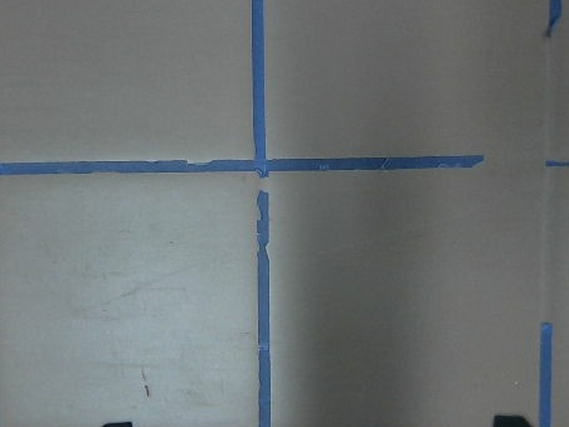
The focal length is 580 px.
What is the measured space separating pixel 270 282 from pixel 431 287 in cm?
13.7

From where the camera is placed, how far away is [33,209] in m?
0.496

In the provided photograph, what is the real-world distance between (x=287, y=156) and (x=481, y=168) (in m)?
0.163

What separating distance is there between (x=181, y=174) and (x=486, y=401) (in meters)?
0.327

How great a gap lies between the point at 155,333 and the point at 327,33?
0.294 m

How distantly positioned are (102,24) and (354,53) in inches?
8.36

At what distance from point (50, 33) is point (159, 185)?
15.7 centimetres

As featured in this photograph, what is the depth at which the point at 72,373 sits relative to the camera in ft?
1.656

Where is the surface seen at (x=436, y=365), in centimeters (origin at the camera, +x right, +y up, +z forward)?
(13.0, -13.1, 50.6)

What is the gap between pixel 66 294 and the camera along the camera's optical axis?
19.71 inches

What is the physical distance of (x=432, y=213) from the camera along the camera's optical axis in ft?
1.635

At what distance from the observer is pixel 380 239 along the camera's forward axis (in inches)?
19.66

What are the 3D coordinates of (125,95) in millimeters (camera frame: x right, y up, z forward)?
(-135, 100, 491)

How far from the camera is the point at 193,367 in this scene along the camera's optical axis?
505mm

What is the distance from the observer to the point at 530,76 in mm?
492

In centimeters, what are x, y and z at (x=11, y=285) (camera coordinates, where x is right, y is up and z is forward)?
(-23.7, -6.3, 50.0)

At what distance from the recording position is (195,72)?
49.1cm

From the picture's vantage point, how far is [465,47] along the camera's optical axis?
0.491 metres
